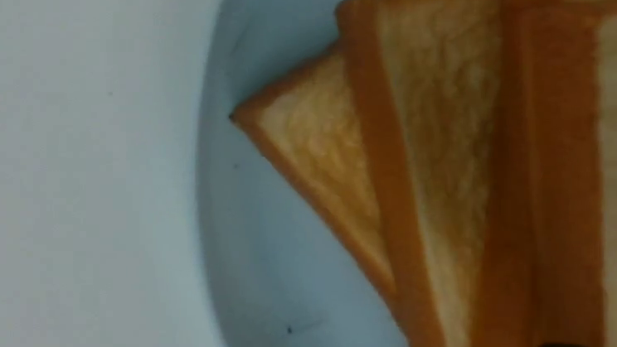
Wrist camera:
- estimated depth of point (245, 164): 16 centimetres.
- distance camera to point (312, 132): 14 centimetres.
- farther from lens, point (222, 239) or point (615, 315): Point (222, 239).
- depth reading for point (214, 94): 16 centimetres.
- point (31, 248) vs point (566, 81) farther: Point (31, 248).
